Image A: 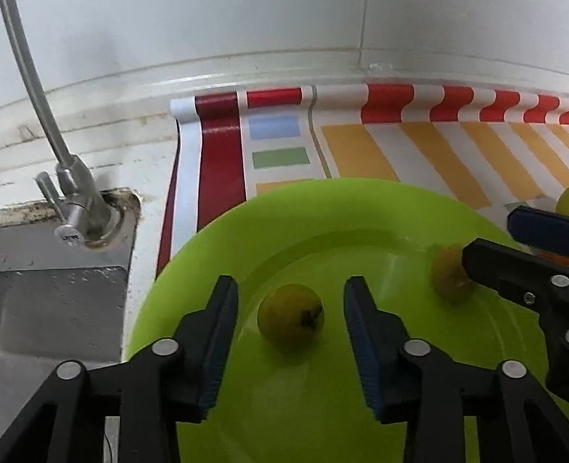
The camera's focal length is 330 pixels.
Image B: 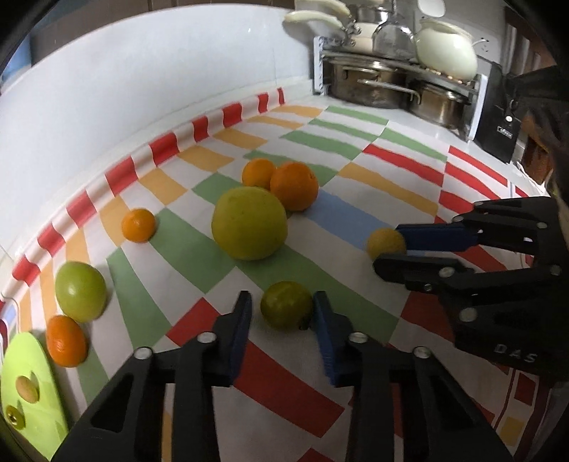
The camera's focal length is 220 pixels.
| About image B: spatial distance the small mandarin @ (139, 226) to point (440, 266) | 22 cm |
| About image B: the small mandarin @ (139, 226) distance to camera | 16 cm |
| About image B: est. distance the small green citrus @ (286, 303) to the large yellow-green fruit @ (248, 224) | 5 cm |
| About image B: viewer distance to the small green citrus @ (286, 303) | 11 cm |
